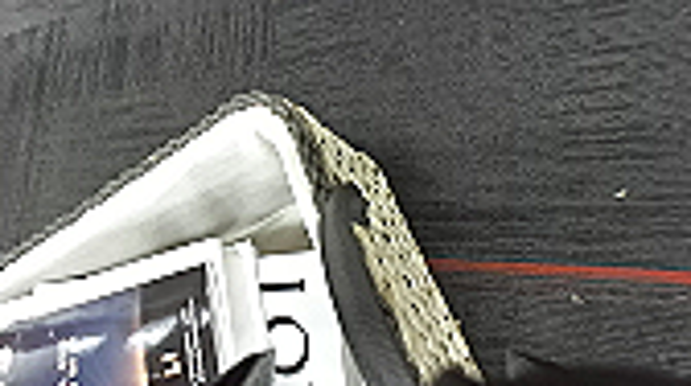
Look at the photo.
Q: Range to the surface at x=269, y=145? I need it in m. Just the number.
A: 0.237
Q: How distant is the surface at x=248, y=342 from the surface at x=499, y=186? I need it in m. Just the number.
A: 0.237
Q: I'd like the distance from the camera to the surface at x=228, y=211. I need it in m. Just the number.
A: 0.305
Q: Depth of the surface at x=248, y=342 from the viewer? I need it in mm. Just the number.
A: 197
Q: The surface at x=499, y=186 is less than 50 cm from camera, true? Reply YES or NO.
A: YES
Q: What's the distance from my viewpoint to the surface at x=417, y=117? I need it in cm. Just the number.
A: 34.5
